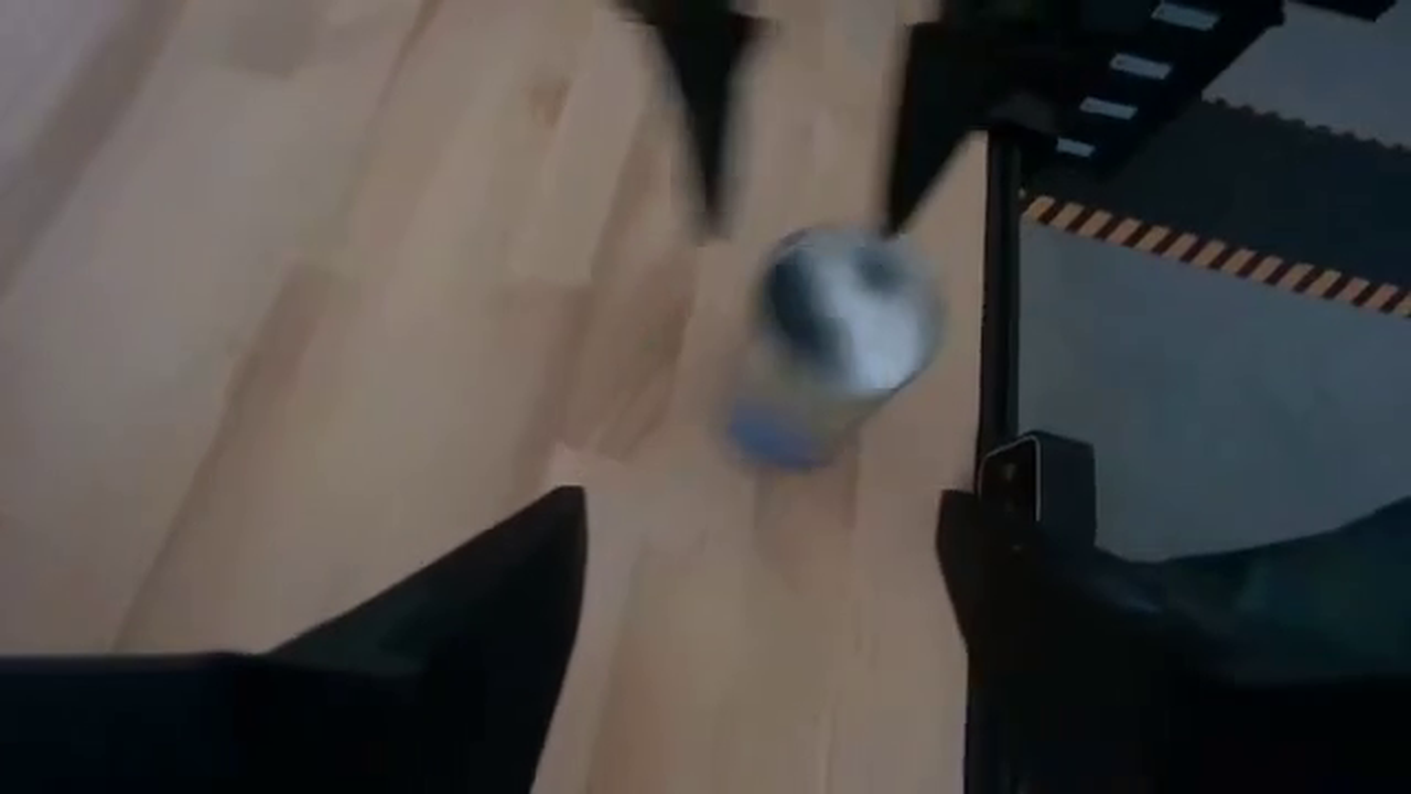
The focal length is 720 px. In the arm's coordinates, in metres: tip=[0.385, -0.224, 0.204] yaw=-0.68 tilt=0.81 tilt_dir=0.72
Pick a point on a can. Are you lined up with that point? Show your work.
Can: pixel (845, 320)
Spot straight below the gripper: (651, 664)
Error right in the picture ≈ 0.053 m
Error up in the picture ≈ 0.102 m
Picture right, in the arm's axes = (cos(yaw), sin(yaw)) = (cos(-0.68), sin(-0.68)) = (0.778, -0.629)
Picture up, in the arm's axes = (-sin(yaw), cos(yaw)) = (0.629, 0.778)
Move = error right * picture right + error up * picture up = 0.053 * (0.778, -0.629) + 0.102 * (0.629, 0.778) = (0.105, 0.046) m
New position = tip + move = (0.385, -0.224) + (0.105, 0.046) = (0.490, -0.178) m
Distance to move = sqrt(0.105^2 + 0.046^2) = 0.115 m
Lined up (within 0.02 m)? 0.115 >= 0.02, so no
